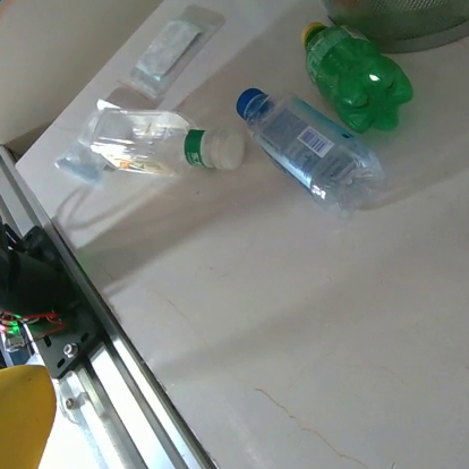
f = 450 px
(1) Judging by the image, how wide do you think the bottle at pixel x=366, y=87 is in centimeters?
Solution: 5 centimetres
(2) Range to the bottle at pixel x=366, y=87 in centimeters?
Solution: 35 centimetres
